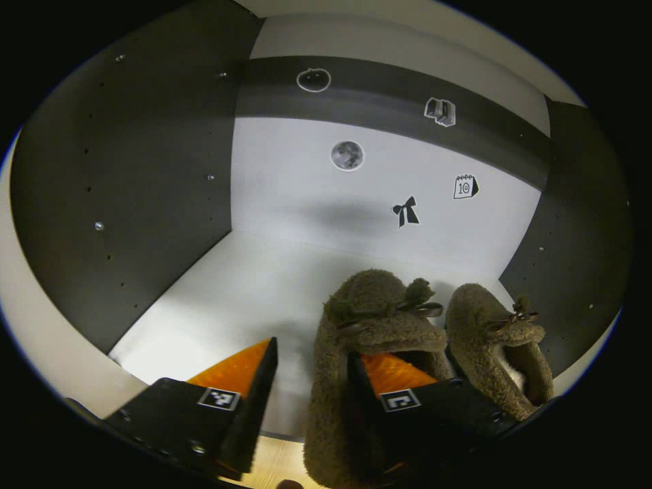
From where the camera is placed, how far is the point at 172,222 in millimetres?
180

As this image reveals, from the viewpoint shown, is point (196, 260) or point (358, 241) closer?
point (196, 260)

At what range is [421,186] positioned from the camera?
250 mm

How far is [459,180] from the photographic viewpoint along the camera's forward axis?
23.4 cm

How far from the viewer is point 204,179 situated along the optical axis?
0.714 feet

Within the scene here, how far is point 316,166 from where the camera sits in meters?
0.26

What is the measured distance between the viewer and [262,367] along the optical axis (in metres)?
0.10

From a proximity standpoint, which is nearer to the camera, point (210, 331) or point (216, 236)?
point (210, 331)

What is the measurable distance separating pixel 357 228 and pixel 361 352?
220 mm

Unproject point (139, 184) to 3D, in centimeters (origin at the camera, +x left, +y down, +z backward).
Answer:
(14.8, -5.6, -11.9)

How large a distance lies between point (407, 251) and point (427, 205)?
0.09 meters

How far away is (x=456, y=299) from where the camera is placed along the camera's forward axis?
0.595 ft

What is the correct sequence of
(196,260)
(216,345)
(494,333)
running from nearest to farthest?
(494,333) → (216,345) → (196,260)

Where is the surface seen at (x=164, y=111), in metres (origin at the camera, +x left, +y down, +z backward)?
(0.136, -0.130, -0.110)

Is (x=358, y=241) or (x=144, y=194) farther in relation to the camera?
(x=358, y=241)

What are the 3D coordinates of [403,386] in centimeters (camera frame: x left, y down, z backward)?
(-3.5, 7.2, -7.3)

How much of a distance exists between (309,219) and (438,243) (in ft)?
0.64

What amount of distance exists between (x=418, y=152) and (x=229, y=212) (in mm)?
283

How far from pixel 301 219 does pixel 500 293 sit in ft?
1.19

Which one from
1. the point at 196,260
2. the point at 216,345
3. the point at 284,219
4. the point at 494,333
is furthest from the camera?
the point at 284,219

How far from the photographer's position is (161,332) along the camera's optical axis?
0.14m

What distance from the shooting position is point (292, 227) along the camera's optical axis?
12.48 inches

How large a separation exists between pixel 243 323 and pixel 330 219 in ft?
0.63
